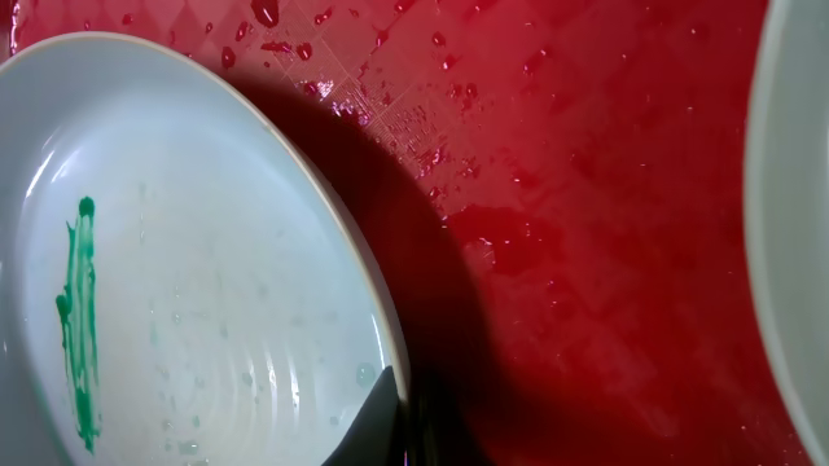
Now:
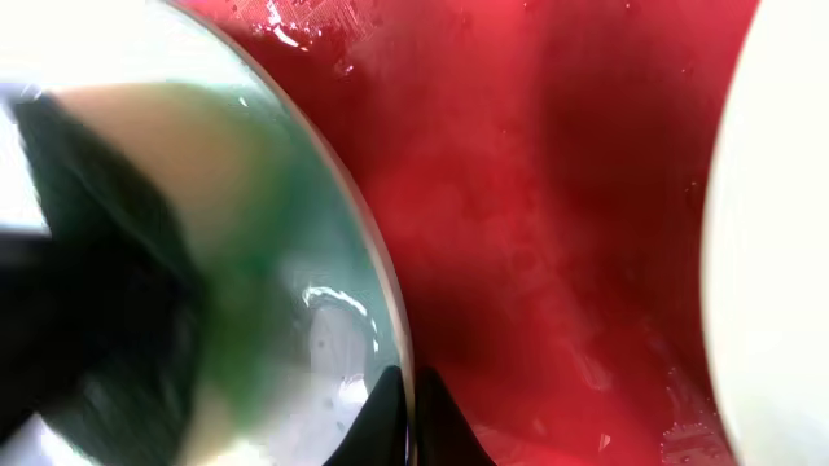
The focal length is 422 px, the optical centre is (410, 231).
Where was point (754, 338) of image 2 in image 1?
out of view
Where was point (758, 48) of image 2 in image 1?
out of view
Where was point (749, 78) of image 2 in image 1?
out of view
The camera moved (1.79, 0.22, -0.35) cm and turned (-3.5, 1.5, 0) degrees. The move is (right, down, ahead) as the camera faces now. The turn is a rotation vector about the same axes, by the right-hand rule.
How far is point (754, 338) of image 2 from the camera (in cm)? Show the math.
In image 1: out of view, so can't triangulate
Depth by eye ≈ 7.0 cm
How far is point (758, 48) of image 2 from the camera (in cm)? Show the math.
In image 1: out of view, so can't triangulate
Depth by eye ≈ 6.4 cm
